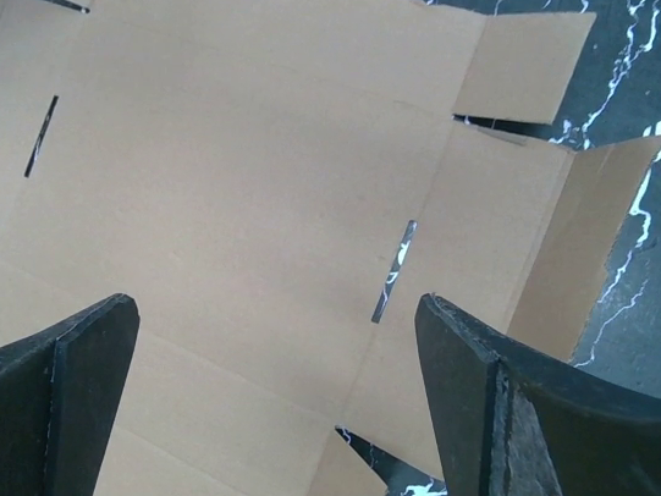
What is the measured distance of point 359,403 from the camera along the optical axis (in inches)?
11.50

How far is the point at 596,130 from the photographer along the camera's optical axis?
281 mm

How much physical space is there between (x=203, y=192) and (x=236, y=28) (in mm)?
105

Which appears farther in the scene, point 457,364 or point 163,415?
point 163,415

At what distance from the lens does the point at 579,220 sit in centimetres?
27.1

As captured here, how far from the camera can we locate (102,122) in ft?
1.12

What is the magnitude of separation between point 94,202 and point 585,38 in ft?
1.00

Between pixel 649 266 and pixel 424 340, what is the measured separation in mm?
186

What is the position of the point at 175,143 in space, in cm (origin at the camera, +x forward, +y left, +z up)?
(32.8, 9.8, 6.6)

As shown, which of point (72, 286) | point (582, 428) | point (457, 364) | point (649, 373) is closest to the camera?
point (582, 428)

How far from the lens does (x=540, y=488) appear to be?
7.8cm

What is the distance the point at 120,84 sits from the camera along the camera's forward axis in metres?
0.34

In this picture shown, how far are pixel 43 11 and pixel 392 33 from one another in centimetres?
24.8

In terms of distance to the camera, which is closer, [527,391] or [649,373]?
[527,391]

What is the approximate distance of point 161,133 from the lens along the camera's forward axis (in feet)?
1.08

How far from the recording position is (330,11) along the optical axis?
1.037 feet

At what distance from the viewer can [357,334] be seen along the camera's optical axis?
29.6 centimetres

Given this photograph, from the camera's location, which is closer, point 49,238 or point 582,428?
point 582,428

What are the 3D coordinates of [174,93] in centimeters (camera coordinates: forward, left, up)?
(33.1, 10.0, 9.9)

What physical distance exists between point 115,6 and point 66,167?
11.4cm

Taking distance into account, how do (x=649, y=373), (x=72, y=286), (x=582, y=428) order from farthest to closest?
1. (x=72, y=286)
2. (x=649, y=373)
3. (x=582, y=428)

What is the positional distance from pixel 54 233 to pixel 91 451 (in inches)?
10.48

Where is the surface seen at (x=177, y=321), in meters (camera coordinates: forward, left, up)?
(0.317, 0.093, -0.045)
